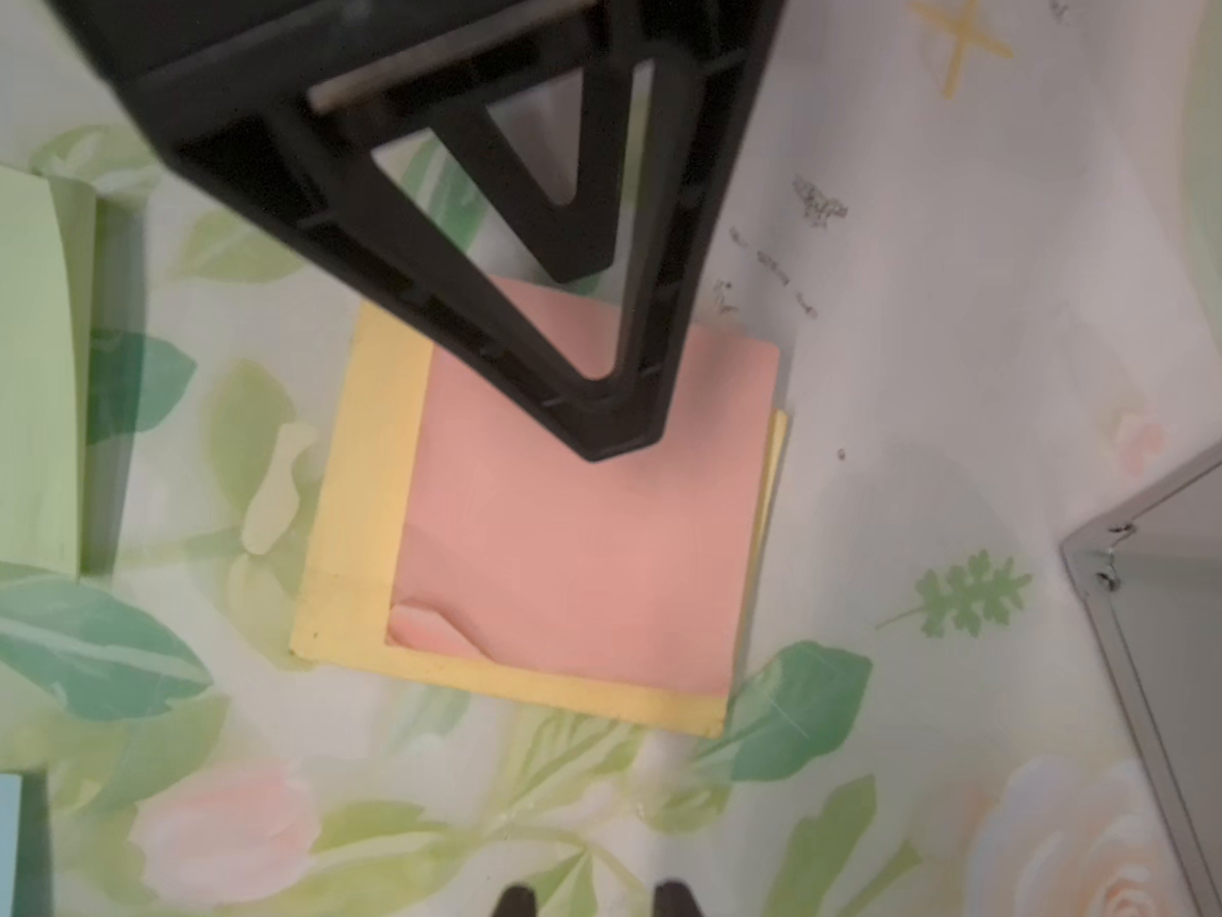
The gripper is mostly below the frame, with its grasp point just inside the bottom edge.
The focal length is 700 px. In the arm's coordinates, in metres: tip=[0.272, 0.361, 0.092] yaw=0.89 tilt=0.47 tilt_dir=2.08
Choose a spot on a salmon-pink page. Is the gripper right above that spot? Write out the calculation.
Salmon-pink page: pixel (566, 567)
Spot straight below the gripper: (539, 717)
Offset right in the image ≈ 0.004 m
Offset up in the image ≈ 0.037 m
Image right, in the arm's axes = (cos(yaw), sin(yaw)) = (cos(0.89), sin(0.89)) = (0.629, 0.777)
Image up, in the arm's axes = (-sin(yaw), cos(yaw)) = (-0.777, 0.629)
Move = offset right × image right + offset up × image up = 0.004 × (0.629, 0.777) + 0.037 × (-0.777, 0.629) = (-0.026, 0.026) m
Goal = tip + move = (0.272, 0.361) + (-0.026, 0.026) = (0.246, 0.387) m
Distance to move = √((-0.026)² + 0.026²) = 0.037 m
Lined up (within 0.02 m)? 0.037 ≥ 0.02, so no
